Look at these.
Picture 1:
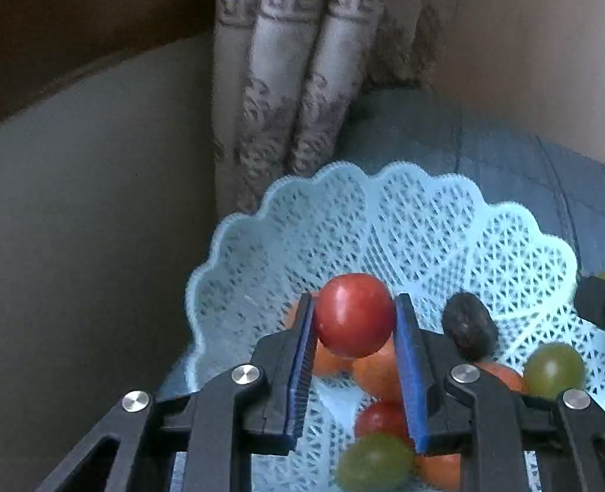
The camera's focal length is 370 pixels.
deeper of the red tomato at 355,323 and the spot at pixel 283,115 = the spot at pixel 283,115
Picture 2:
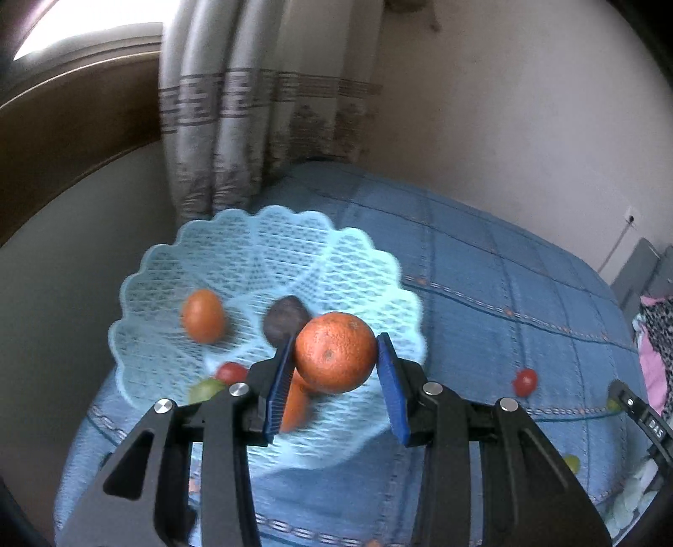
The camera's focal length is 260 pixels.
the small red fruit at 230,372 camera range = 0.153 m
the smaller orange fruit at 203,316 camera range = 0.170 m
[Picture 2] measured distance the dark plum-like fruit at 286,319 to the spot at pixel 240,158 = 0.164 m
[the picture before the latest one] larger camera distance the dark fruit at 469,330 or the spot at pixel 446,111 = the spot at pixel 446,111
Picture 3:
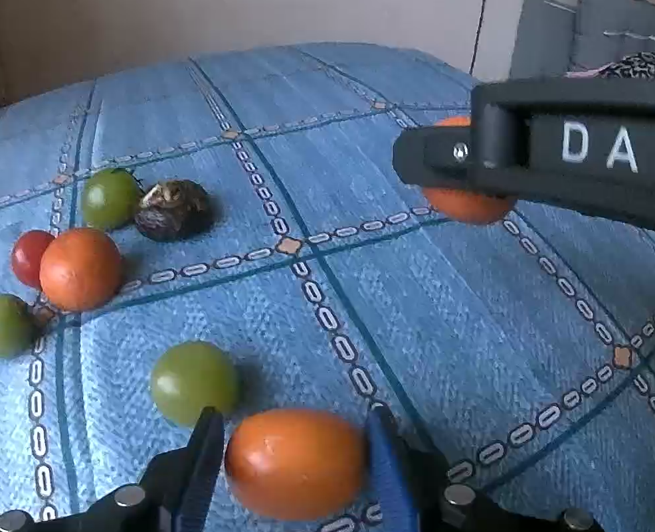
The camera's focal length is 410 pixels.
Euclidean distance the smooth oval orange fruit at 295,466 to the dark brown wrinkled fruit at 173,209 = 0.140 m
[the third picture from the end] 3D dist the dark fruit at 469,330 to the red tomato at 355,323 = 0.099 m
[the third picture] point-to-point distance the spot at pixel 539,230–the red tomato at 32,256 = 0.271 m
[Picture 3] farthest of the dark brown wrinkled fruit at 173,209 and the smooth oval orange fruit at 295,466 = the dark brown wrinkled fruit
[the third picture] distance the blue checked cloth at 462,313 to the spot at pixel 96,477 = 0.163 m
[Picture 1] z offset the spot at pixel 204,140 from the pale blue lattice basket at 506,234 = 0.083 m
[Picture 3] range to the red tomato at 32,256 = 0.157 m
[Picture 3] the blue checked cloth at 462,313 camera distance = 0.177 m
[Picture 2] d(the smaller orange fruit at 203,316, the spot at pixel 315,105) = 0.473 m
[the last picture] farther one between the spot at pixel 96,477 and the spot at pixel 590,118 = the spot at pixel 96,477
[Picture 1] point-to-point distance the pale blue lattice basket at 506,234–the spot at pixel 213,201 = 0.249 m
